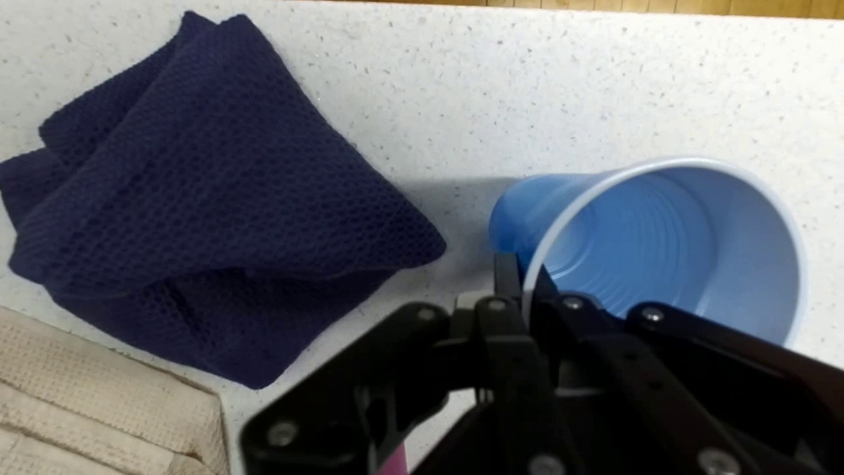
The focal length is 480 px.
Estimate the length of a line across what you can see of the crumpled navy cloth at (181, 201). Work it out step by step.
Actual size ~ 17.6 cm
Endpoints: (84, 93), (309, 344)
Apparent size = sqrt((309 - 84)**2 + (344 - 93)**2) = 337 px
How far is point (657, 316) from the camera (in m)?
0.118
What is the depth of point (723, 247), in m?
0.190
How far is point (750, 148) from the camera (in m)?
0.281
